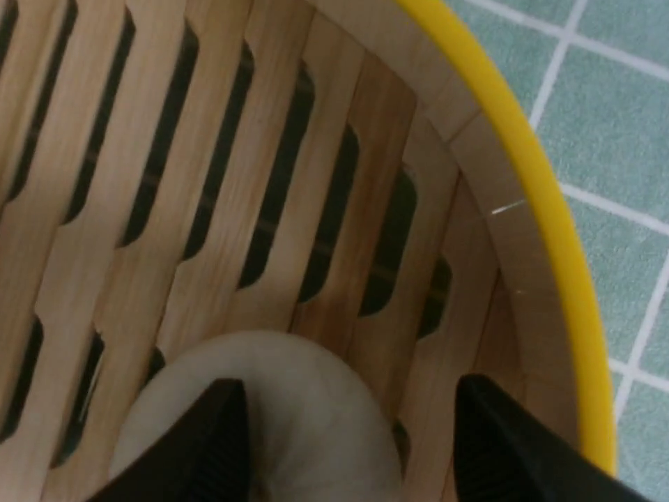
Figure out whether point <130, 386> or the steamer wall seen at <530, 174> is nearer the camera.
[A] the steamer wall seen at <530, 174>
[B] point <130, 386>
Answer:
[A]
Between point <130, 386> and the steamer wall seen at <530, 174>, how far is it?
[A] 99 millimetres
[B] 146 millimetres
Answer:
[A]
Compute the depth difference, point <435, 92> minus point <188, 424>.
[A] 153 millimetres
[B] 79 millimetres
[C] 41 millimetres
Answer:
[C]
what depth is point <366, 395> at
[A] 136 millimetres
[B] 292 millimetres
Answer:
[A]
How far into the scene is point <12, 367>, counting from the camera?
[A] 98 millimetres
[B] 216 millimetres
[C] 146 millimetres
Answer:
[C]
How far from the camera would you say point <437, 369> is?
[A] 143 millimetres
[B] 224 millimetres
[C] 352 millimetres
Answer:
[A]
